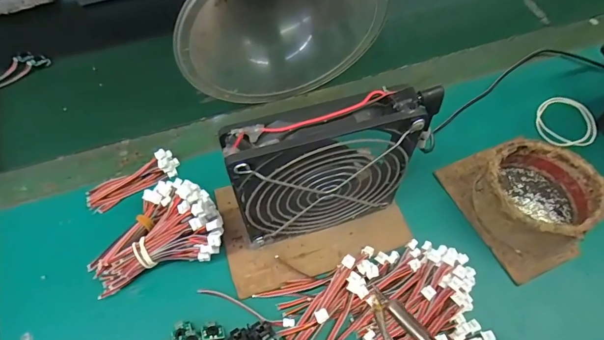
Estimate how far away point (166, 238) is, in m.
0.264
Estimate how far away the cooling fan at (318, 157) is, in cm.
25.8
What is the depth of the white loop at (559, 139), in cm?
36.4
